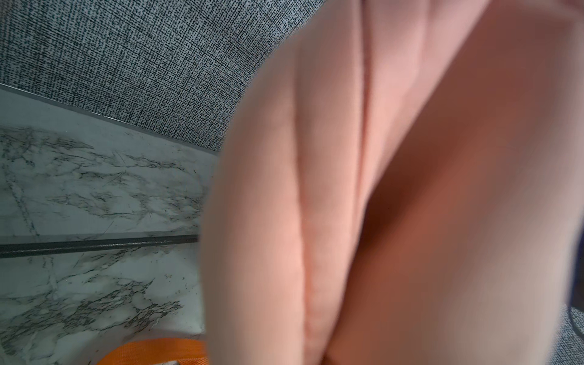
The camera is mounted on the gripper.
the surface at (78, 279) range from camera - 243 millimeters
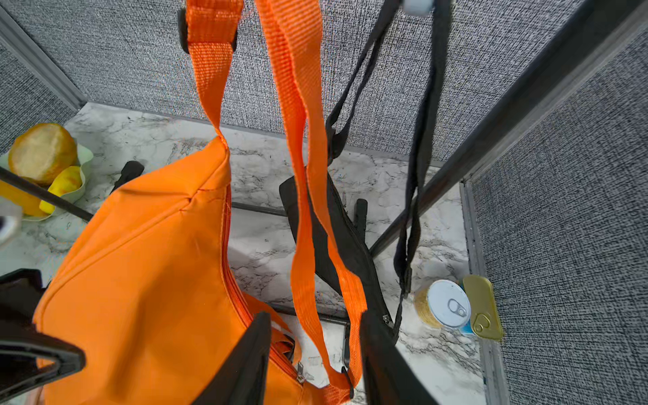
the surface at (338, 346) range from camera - 424 millimeters
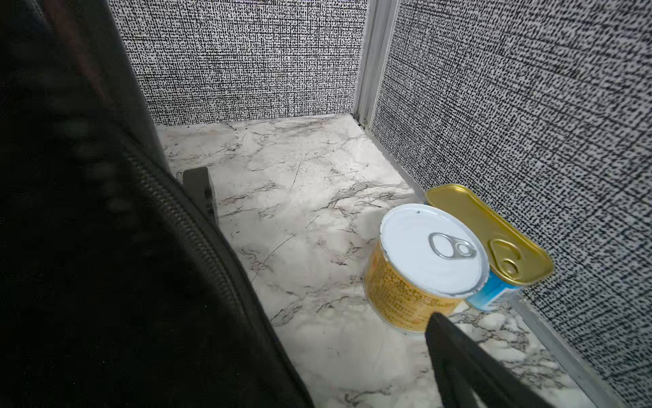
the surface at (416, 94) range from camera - 371 millimeters
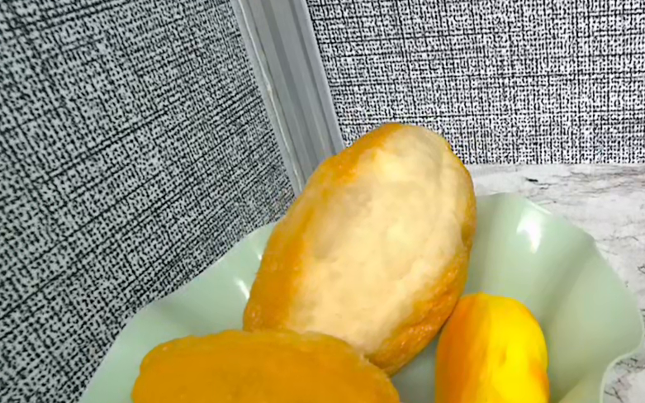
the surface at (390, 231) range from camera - 260 millimeters
